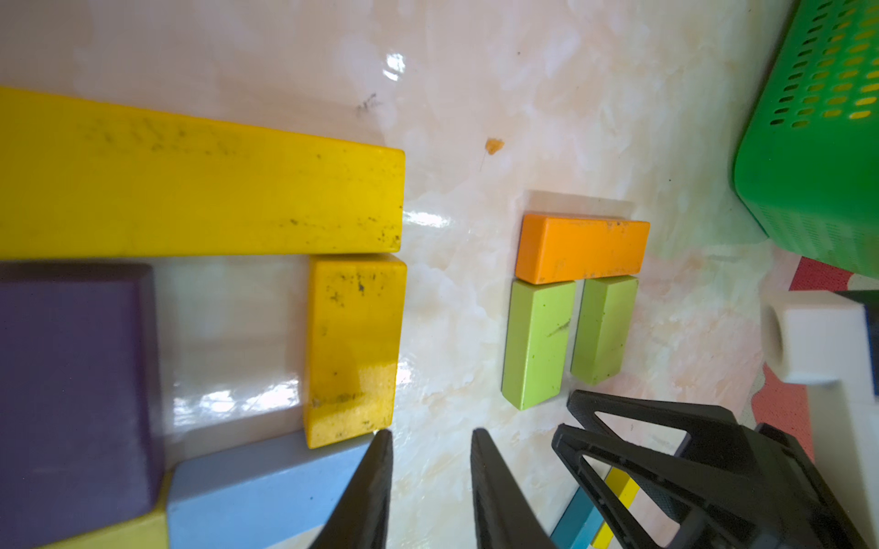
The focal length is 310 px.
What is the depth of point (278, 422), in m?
0.107
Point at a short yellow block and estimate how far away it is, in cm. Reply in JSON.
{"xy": [353, 352], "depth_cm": 9.9}
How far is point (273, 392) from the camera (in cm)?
10.4
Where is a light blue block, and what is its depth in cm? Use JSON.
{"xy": [257, 489], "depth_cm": 9.4}
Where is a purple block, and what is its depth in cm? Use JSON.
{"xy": [72, 371], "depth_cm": 6.7}
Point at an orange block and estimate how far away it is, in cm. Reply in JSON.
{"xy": [581, 247], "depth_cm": 14.6}
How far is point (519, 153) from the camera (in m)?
0.132
